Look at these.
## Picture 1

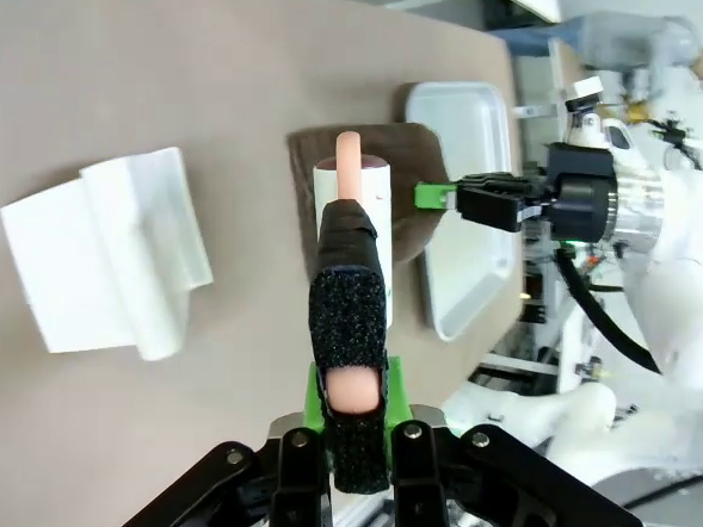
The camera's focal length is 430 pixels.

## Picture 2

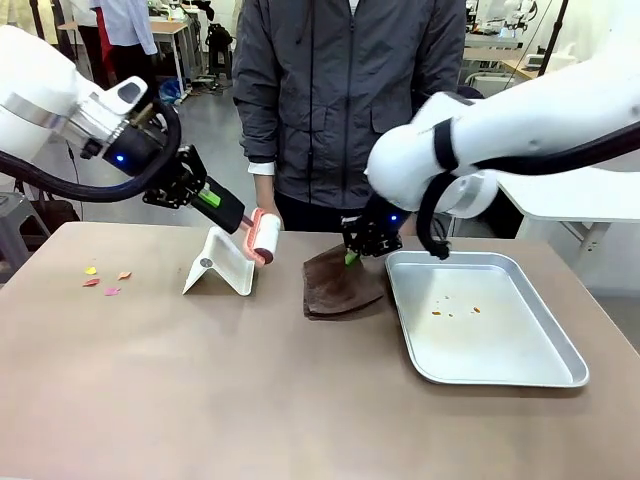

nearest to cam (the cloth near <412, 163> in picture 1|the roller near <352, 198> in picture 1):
the roller
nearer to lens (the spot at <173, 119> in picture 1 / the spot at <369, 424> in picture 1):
the spot at <369, 424> in picture 1
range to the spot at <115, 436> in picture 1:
27.8 cm
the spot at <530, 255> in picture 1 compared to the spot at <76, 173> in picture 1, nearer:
the spot at <76, 173> in picture 1
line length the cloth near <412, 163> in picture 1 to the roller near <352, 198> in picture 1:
24.0 cm
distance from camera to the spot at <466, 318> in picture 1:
66.5 cm
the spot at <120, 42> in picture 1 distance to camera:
25.6 cm
